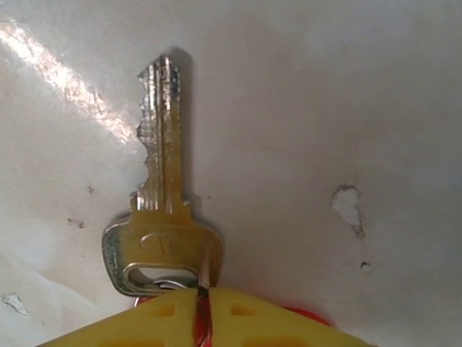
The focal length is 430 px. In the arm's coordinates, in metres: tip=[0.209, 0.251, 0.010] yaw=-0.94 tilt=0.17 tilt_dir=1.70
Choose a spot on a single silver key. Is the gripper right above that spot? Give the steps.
Single silver key: pixel (164, 153)
Going straight down, the gripper lands at: (207, 298)
Offset right in the picture ≈ -0.008 m
Offset up in the picture ≈ 0.035 m
Picture right, in the arm's axes = (cos(yaw), sin(yaw)) = (cos(-0.94), sin(-0.94)) = (0.590, -0.808)
Picture up, in the arm's axes = (-sin(yaw), cos(yaw)) = (0.808, 0.590)
Move = offset right * picture right + offset up * picture up = -0.008 * (0.590, -0.808) + 0.035 * (0.808, 0.590) = (0.024, 0.027) m
Target = tip + move = (0.209, 0.251) + (0.024, 0.027) = (0.233, 0.278) m
Length of the move = sqrt(0.024^2 + 0.027^2) = 0.036 m
Lined up (within 0.02 m)? 0.036 >= 0.02, so no
